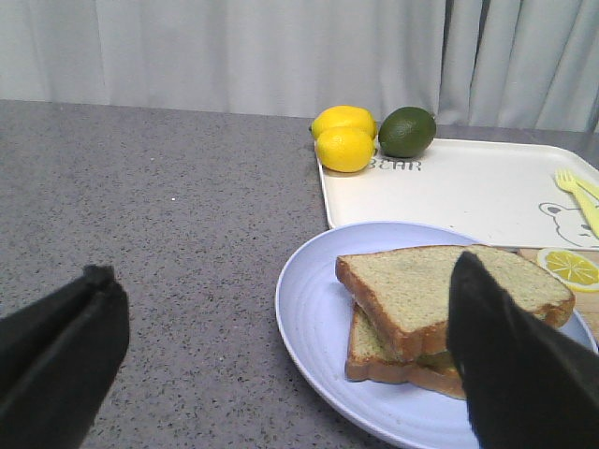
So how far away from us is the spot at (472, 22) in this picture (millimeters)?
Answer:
681 millimeters or so.
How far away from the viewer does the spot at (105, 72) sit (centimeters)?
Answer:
69 centimeters, roughly.
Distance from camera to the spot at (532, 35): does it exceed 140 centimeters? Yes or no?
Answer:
no
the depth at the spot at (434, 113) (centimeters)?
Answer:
Roughly 76 centimeters from the viewpoint.
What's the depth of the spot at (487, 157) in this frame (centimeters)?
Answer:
The camera is 66 centimeters from the spot at (487, 157).
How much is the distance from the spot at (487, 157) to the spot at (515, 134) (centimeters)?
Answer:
Around 14 centimeters.
